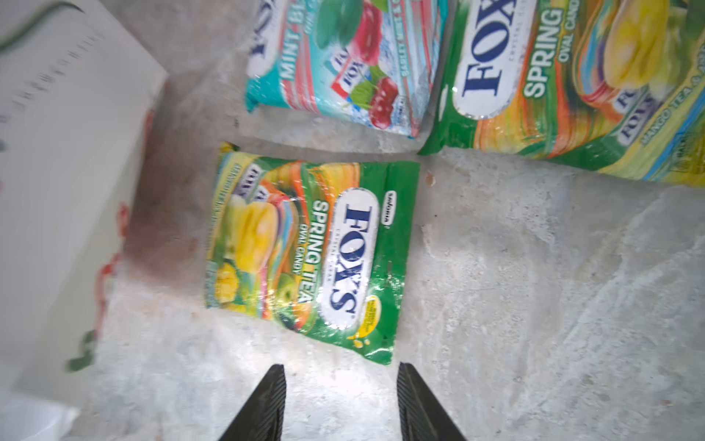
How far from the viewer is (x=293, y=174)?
0.186 metres

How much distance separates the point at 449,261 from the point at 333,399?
14.1cm

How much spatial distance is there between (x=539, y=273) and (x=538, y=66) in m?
0.123

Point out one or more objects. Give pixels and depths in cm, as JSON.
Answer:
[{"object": "table", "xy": [534, 286], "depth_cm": 17.4}, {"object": "green-yellow packet", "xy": [305, 259], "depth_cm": 18.6}, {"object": "teal packet", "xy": [343, 64], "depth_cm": 17.5}]

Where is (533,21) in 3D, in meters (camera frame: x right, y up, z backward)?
(0.111, 0.116, -0.142)

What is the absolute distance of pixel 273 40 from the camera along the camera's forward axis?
18.0cm

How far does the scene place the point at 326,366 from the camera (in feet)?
0.682

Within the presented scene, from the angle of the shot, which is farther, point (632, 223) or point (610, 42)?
point (632, 223)

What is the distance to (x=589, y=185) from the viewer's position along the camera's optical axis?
16.7 centimetres

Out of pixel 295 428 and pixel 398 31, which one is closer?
pixel 398 31

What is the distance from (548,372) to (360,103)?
0.221 m

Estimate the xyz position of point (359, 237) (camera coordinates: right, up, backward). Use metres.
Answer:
(0.014, 0.000, -0.184)

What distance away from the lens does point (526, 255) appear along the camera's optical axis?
0.175 meters

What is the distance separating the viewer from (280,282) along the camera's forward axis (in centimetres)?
18.6

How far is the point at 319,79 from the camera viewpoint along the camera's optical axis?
0.581 ft

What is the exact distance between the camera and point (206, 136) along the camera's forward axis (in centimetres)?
23.4

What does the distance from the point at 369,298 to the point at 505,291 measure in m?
0.098
